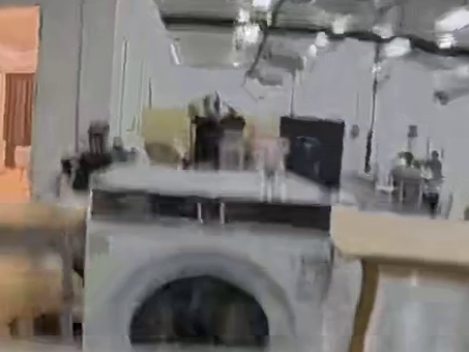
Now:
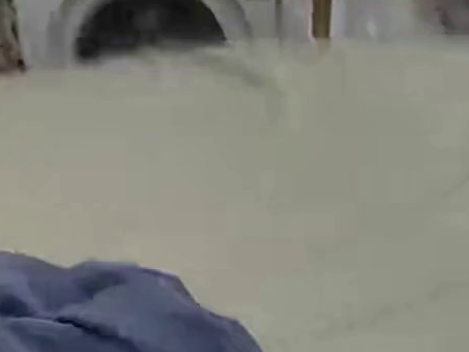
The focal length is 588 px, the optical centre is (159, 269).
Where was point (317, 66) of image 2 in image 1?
out of view
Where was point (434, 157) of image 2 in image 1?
out of view
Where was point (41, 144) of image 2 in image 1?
out of view
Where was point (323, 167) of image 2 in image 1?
out of view
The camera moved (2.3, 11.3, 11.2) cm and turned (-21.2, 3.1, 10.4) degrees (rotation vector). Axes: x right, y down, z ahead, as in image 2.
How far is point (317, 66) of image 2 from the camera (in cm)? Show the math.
Match in image 1: out of view, so can't triangulate
Depth by eye ≈ 76.2 cm
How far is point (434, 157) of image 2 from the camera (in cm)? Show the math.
Match in image 1: out of view, so can't triangulate
Depth by eye ≈ 50.2 cm
